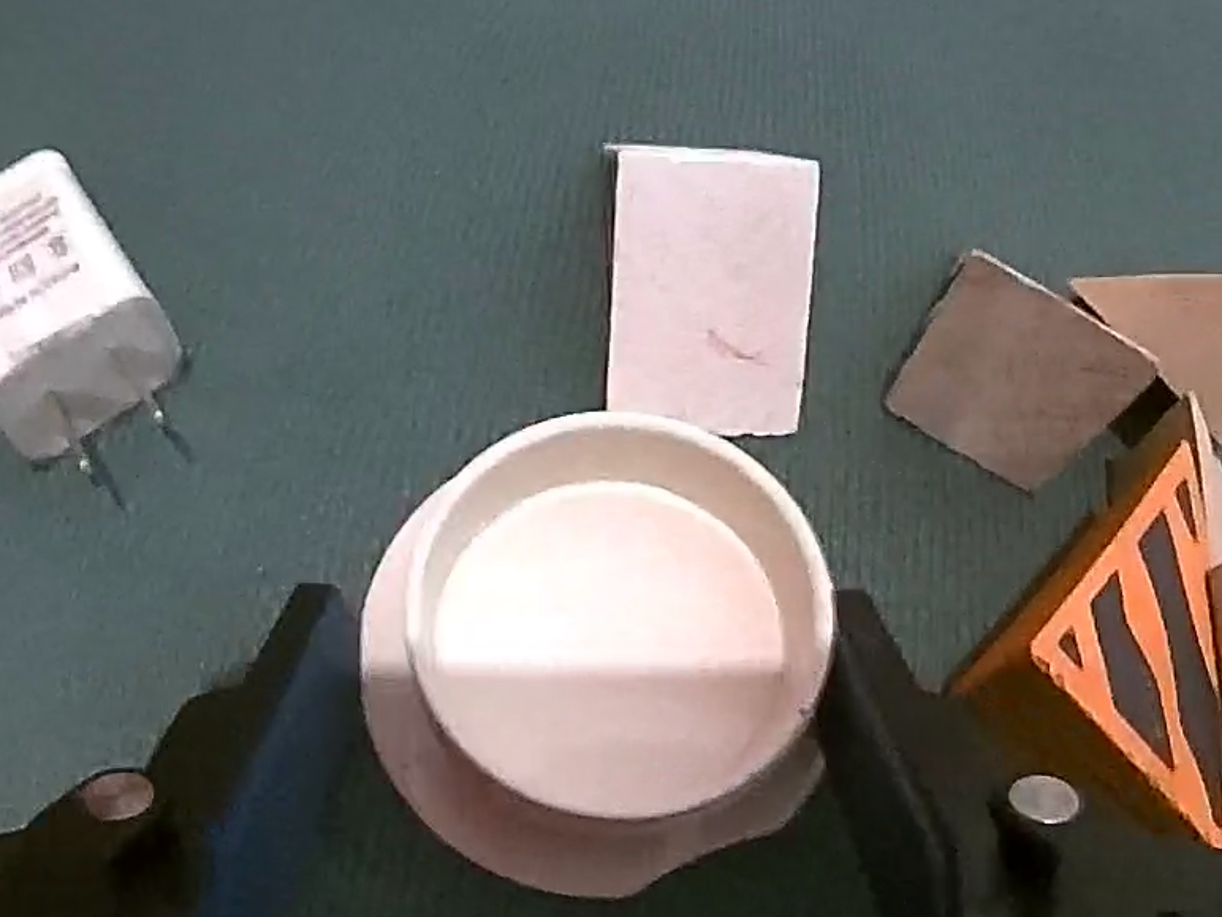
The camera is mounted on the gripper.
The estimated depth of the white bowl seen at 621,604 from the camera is 11.2 centimetres.
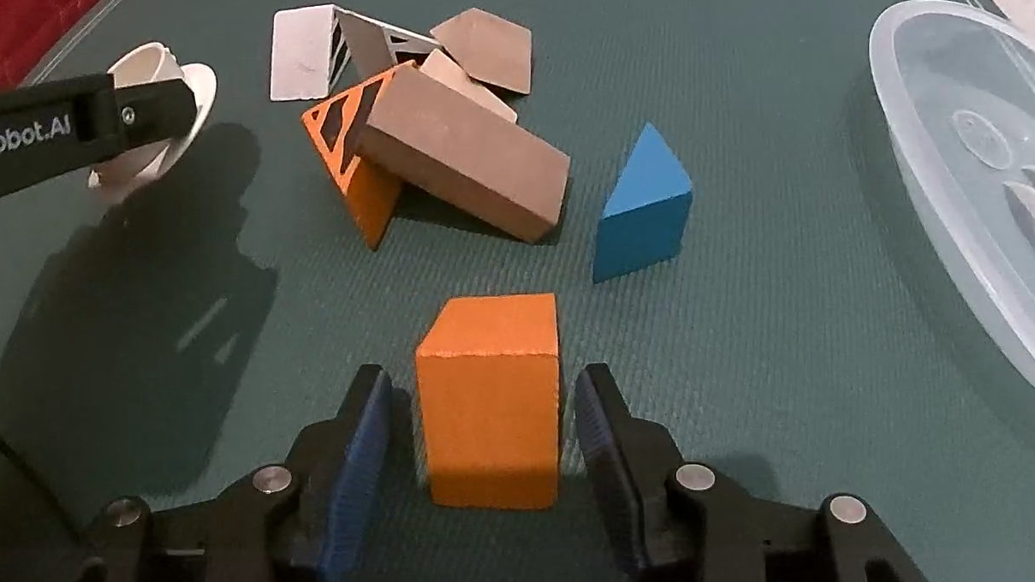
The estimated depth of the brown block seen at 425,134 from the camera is 13.9 centimetres.
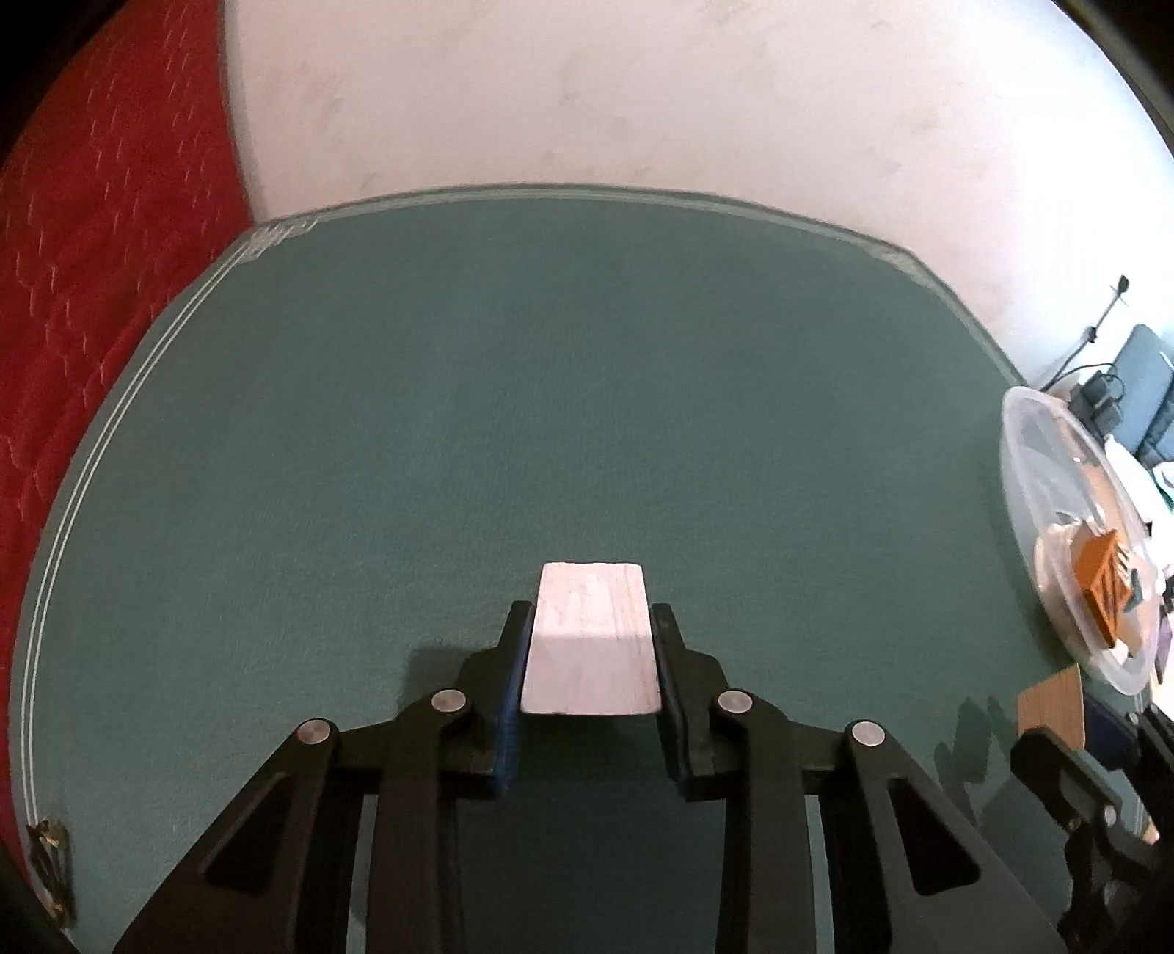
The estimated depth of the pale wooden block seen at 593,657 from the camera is 9.7 centimetres.
